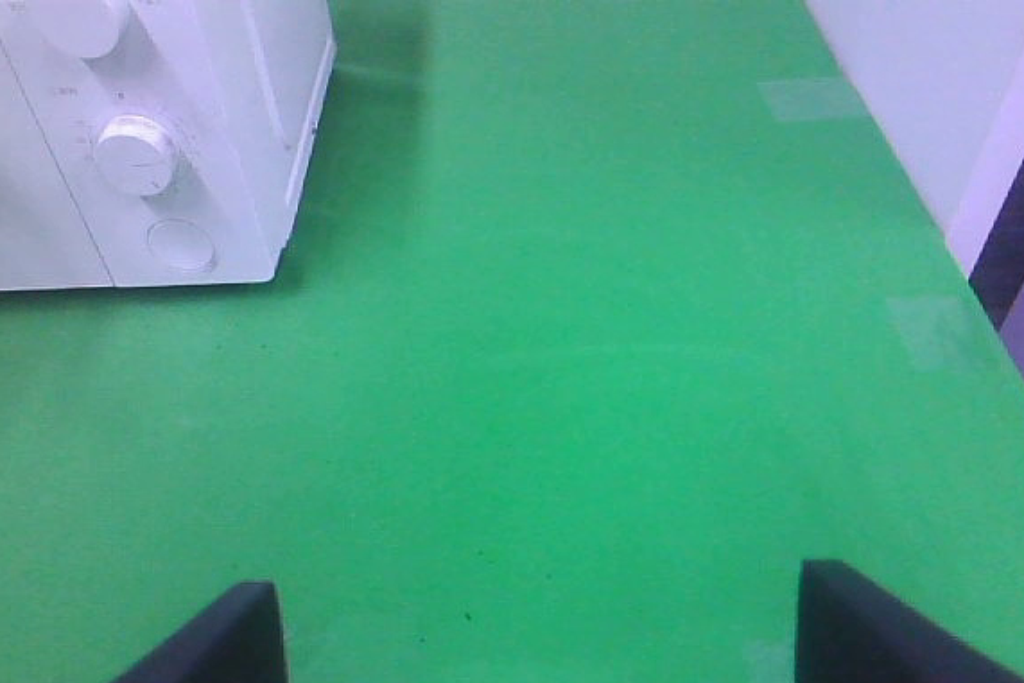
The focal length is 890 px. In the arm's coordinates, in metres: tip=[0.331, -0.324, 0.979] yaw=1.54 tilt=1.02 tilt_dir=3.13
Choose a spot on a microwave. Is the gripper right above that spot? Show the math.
Microwave: at (61, 180)
Spot straight below the gripper: below the image
Gap right in the image ≈ -0.239 m
Gap up in the image ≈ 0.329 m
Image right, in the arm's axes = (cos(yaw), sin(yaw)) = (cos(1.54), sin(1.54)) = (0.031, 1.000)
Image up, in the arm's axes = (-sin(yaw), cos(yaw)) = (-1.000, 0.031)
Move = gap right × image right + gap up × image up = -0.239 × (0.031, 1.000) + 0.329 × (-1.000, 0.031) = (-0.336, -0.229) m
Goal = tip + move = (0.331, -0.324) + (-0.336, -0.229) = (-0.005, -0.553) m
Length of the move = √((-0.336)² + (-0.229)²) = 0.407 m
Lined up (within 0.02 m)? 0.407 ≥ 0.02, so no
